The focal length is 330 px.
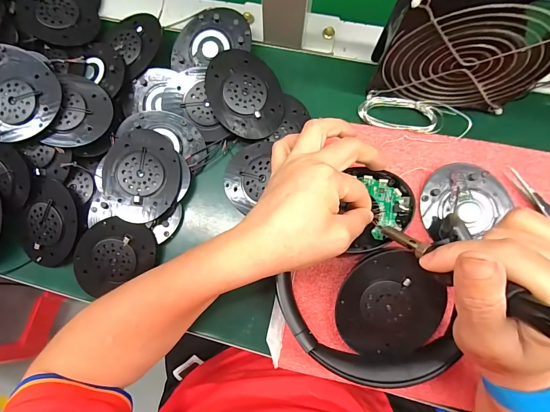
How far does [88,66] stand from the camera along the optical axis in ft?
1.05

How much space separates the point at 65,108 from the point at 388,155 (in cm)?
30.3

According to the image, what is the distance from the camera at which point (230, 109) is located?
311 mm

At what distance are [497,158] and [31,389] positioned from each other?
0.43 m

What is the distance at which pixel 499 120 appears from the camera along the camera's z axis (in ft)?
1.10

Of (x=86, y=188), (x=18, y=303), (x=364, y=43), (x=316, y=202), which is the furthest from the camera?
(x=18, y=303)

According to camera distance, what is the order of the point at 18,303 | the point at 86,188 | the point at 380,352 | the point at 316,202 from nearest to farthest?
the point at 316,202, the point at 380,352, the point at 86,188, the point at 18,303

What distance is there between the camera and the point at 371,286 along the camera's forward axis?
0.866ft

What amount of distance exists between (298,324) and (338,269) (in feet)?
0.22

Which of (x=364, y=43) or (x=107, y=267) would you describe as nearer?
(x=107, y=267)

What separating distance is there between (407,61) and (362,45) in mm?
81

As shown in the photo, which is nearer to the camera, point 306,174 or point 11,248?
point 306,174

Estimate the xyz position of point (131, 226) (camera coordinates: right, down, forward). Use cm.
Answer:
(-13.3, 1.9, 28.6)

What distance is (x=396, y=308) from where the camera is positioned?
259 millimetres

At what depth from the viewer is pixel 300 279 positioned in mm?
296

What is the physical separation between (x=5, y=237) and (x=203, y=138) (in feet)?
0.71

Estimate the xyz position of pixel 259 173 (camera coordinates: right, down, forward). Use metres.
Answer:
(-0.016, -0.029, 0.302)

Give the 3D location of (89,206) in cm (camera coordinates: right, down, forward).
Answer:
(-18.1, 0.0, 29.8)

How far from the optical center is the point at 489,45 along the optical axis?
10.31 inches

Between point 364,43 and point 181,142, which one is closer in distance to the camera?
point 181,142

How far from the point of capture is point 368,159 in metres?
0.27

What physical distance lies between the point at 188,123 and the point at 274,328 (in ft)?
0.70

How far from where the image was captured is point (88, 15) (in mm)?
337
